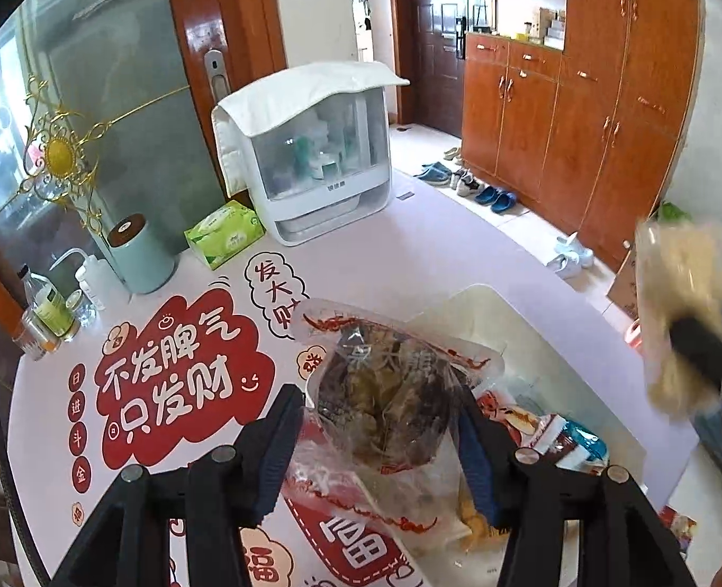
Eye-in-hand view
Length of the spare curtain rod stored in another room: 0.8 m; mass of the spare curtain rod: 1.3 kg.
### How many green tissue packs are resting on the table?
One tissue pack

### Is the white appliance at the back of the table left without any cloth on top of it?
No, a white cloth is draped over the top of the appliance.

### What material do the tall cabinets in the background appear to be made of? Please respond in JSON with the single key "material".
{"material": "wood"}

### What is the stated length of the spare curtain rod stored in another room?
The stated length of the spare curtain rod is 0.8 m.

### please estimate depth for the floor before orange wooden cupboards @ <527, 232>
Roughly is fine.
1679mm

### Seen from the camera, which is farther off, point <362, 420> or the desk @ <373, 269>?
The desk @ <373, 269>

